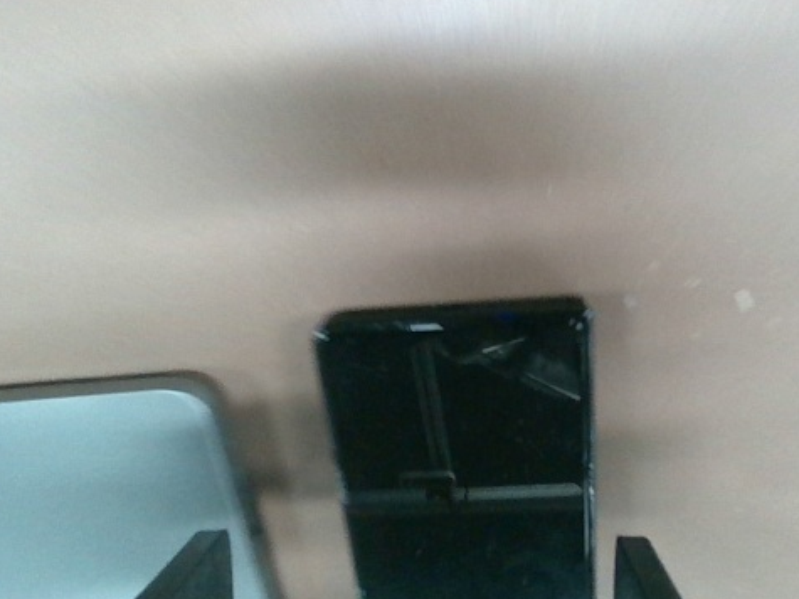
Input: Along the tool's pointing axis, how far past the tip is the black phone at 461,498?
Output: 0.7 inches
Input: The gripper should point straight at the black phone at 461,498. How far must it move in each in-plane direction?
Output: 0.3 inches right / 0.3 inches up
